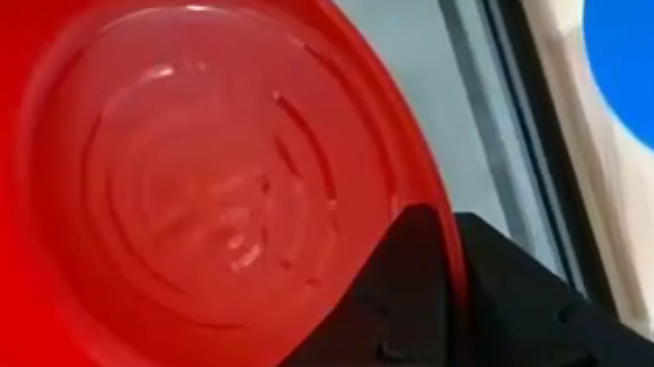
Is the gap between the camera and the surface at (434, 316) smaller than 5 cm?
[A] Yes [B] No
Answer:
[B]
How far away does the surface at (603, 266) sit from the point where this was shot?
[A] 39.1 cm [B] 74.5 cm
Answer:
[A]
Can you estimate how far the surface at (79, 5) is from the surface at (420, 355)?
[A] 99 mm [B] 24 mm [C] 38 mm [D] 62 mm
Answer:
[A]
